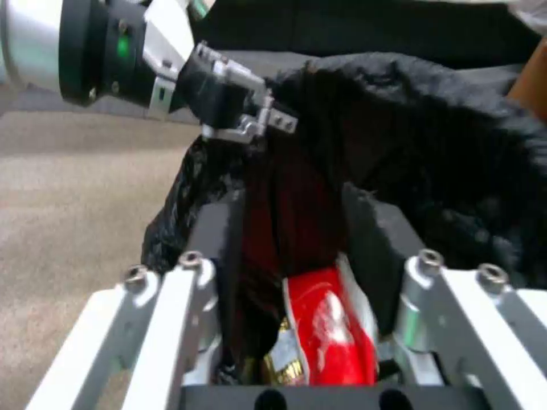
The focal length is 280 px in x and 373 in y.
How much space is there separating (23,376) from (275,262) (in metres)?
0.410

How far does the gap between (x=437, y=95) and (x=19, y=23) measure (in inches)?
10.73

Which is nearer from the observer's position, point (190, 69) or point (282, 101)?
point (190, 69)

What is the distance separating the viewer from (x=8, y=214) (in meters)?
0.557

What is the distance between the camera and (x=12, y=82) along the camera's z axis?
0.555ft

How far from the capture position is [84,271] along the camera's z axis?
0.518 meters

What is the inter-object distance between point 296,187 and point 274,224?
0.153 feet

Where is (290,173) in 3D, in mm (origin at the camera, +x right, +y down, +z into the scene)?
(17, -26, 294)

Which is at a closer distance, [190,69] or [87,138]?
[190,69]

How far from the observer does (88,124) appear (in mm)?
724

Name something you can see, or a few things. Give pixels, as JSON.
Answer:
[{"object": "red-white packet", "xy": [331, 324]}]

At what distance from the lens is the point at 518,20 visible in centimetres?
76.5

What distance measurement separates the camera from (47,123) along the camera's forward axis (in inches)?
27.63

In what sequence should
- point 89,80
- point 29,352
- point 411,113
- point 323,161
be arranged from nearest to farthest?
point 89,80, point 411,113, point 323,161, point 29,352

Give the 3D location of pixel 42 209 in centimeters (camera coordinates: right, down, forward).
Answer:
(-48.4, 0.7, 57.4)

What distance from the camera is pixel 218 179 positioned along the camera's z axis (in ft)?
0.765

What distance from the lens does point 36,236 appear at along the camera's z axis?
1.780 feet

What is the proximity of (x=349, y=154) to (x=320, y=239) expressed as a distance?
106 mm
